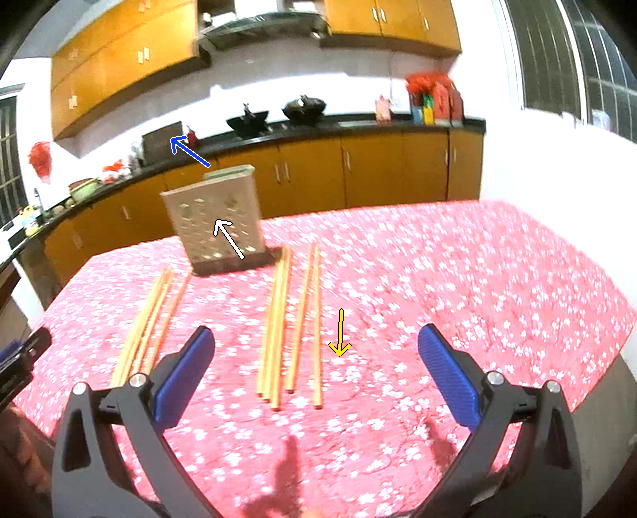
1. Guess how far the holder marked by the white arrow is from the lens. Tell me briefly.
322 mm or so.
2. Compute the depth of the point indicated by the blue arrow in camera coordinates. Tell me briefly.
1577 mm.
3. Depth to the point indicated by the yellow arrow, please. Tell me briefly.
I'd estimate 222 mm.
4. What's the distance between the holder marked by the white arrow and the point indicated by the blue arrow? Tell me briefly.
Estimated: 1886 mm.
